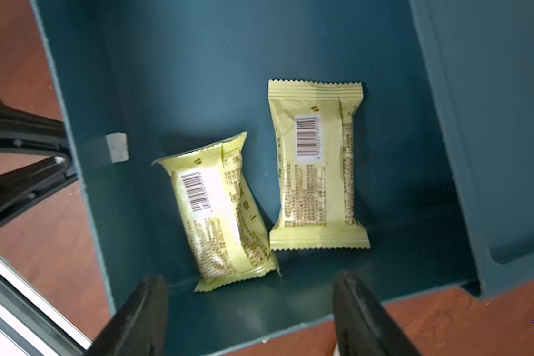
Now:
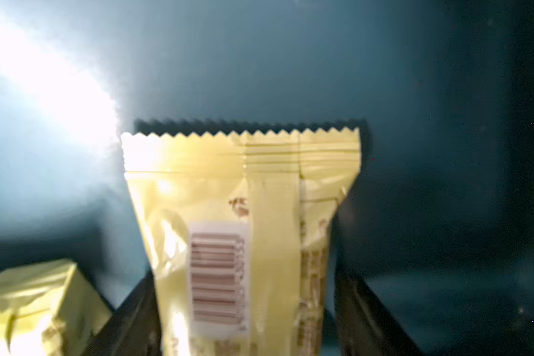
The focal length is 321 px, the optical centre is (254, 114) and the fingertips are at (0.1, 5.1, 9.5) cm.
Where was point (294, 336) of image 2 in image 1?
[341, 165]
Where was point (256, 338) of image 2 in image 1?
[325, 164]
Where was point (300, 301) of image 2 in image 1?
[343, 146]
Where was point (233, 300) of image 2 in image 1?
[314, 144]
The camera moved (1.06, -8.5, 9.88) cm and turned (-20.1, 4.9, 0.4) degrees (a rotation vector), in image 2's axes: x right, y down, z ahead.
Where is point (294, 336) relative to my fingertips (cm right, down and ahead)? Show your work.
Match in image 1: (341, 165)
Lens distortion: small
Without the rotation = (341, 165) rotated by (20.1, -4.9, -0.4) degrees = (312, 51)
Parallax in y = 51 - 336 = -285 px
Pixels from centre = 51 - 114 = -63 px
Depth = (focal length * move down - pixels from centre * move ahead) / parallax = (321 * (-8.5) - (-63) * 9.88) / (-285) = (-2728.5 - (-622.44)) / (-285) = -2106.06 / (-285) = 7.4 cm
Right of the camera ≈ 0.9 cm
Down from the camera ≈ 4.8 cm
Offset = (right, down, depth) - fingertips = (0.9, 4.8, 7.4) - (0.1, 5.1, 9.5) = (0.8, -0.3, -2.1) cm
Would closing now pinch that exact spot? maybe
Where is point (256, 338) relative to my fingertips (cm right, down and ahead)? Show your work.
Match in image 1: (325, 164)
Lens distortion: small
Without the rotation = (325, 164) rotated by (20.1, -4.9, -0.4) degrees = (297, 50)
Parallax in y = 50 - 338 = -288 px
Pixels from centre = 50 - 114 = -64 px
Depth = (focal length * move down - pixels from centre * move ahead) / parallax = (321 * (-8.5) - (-64) * 9.88) / (-288) = (-2728.5 - (-632.32)) / (-288) = -2096.18 / (-288) = 7.3 cm
Right of the camera ≈ 0.1 cm
Down from the camera ≈ 4.8 cm
Offset = (right, down, depth) - fingertips = (0.1, 4.8, 7.3) - (0.1, 5.1, 9.5) = (0.0, -0.3, -2.2) cm
Would closing now pinch that exact spot? maybe
